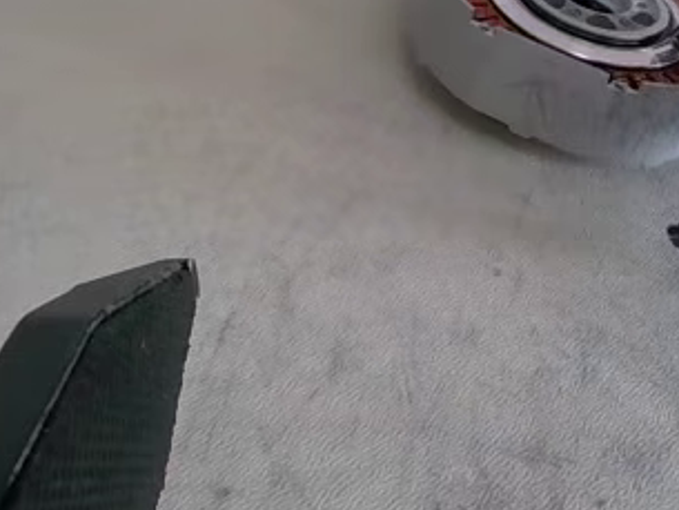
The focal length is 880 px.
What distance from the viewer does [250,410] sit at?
0.499ft

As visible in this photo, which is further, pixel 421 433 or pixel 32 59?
pixel 32 59

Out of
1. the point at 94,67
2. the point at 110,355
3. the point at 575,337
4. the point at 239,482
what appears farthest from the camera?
the point at 94,67

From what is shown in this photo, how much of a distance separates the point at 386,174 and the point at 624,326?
0.207 ft

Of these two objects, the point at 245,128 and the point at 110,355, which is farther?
the point at 245,128

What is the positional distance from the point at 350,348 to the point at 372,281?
18 millimetres

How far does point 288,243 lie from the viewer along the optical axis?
18.2 cm

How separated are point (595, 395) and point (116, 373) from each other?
0.110 meters

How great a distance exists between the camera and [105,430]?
0.077 metres

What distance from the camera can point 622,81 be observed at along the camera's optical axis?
8.09 inches

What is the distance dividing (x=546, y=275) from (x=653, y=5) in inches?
3.73

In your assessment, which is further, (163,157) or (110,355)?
(163,157)

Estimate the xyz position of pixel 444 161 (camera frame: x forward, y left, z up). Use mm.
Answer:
(209, -25, 22)

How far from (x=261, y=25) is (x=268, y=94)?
0.104 feet

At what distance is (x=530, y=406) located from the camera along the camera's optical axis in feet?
0.529

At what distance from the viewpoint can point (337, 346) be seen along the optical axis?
165 millimetres

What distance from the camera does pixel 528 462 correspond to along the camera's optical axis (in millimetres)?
153

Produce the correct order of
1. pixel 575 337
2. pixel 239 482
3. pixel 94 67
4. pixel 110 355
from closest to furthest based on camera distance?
pixel 110 355 < pixel 239 482 < pixel 575 337 < pixel 94 67

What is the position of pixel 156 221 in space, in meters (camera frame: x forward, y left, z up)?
(0.181, 0.037, 0.007)

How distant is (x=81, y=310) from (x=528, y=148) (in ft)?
0.522

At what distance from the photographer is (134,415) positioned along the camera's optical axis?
0.278 ft

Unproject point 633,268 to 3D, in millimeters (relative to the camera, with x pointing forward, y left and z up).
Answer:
(192, -65, -3)

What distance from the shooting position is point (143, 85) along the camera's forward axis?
21.3 centimetres
